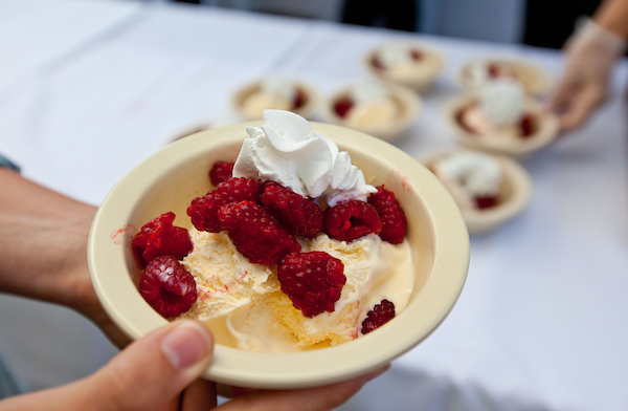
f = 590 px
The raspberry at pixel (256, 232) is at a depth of 20.8 cm.
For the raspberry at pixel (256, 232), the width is 1.8 cm.
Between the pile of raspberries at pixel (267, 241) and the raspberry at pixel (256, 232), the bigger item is the pile of raspberries.
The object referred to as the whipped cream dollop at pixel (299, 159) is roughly 5.5 cm long.
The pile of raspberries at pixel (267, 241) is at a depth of 21.0 cm.
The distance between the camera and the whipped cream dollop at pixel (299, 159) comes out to 22.9 cm.
